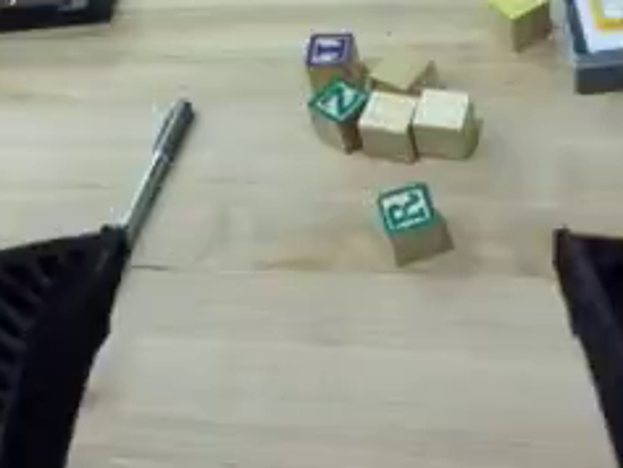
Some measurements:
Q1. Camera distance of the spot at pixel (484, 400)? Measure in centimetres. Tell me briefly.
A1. Around 49 cm.

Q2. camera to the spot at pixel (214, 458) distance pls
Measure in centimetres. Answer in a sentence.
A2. It's 50 cm away.

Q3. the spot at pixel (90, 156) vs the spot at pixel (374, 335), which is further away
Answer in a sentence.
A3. My answer is the spot at pixel (90, 156).

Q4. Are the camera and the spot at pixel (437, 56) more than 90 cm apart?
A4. no

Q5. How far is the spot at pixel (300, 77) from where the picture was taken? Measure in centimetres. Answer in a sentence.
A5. Its depth is about 64 cm.

